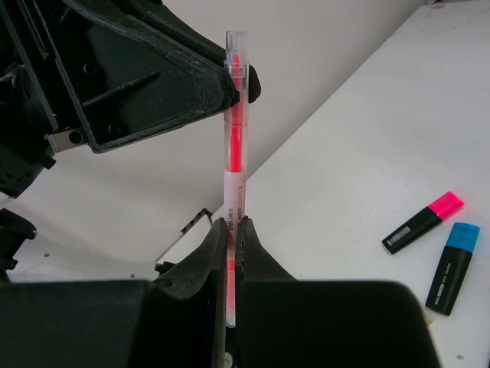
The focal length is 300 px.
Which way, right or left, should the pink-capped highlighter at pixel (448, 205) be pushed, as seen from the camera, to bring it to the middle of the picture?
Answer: left
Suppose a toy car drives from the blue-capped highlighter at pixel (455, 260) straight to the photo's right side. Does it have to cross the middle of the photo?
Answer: no
